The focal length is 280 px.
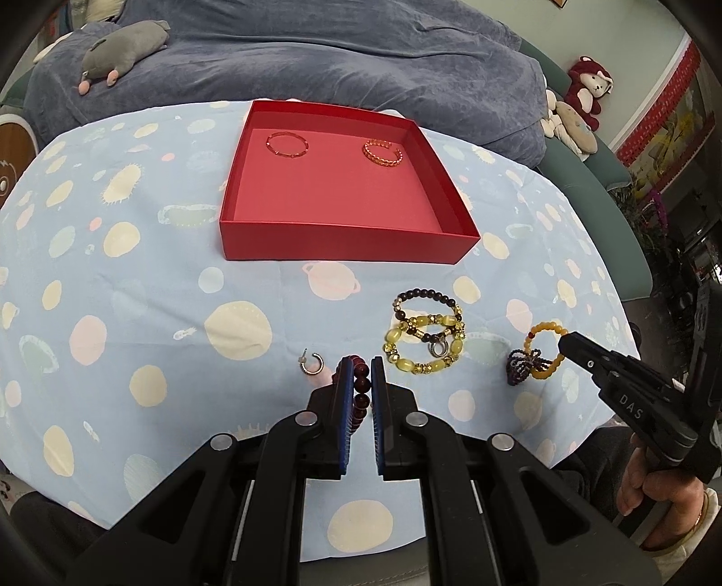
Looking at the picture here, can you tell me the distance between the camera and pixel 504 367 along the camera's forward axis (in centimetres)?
25.6

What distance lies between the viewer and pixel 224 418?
0.167 meters

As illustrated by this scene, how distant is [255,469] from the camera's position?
0.198 ft

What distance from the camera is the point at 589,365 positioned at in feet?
0.499

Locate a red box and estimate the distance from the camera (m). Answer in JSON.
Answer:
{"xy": [343, 250], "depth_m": 0.246}

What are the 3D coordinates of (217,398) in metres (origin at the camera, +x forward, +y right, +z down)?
(0.172, -0.104, 0.076)

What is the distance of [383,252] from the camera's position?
0.846 feet

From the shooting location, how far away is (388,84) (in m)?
0.734

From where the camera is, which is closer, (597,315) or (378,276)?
(378,276)

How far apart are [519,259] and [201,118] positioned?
0.530m

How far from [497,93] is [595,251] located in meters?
0.912

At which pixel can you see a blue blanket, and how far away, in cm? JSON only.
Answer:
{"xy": [343, 59], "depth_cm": 72.2}

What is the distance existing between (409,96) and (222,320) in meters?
0.933

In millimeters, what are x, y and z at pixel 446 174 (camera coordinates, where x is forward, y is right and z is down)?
(307, 104, -145)

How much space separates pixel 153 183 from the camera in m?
0.239

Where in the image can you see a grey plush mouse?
(124, 48)

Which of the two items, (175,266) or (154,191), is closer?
(175,266)

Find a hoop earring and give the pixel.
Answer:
(312, 363)

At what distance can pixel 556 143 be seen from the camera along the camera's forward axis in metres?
1.106

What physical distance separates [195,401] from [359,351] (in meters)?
0.137
